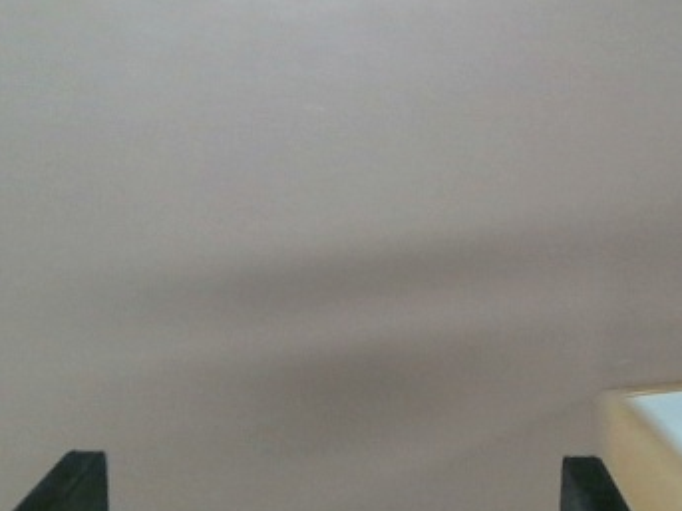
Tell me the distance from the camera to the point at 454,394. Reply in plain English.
The point at 454,394 sits about 52.6 centimetres away.
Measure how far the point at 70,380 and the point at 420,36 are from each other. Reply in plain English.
About 31.4 centimetres.
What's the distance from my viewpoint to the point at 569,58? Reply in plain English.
It's 47.5 centimetres away.
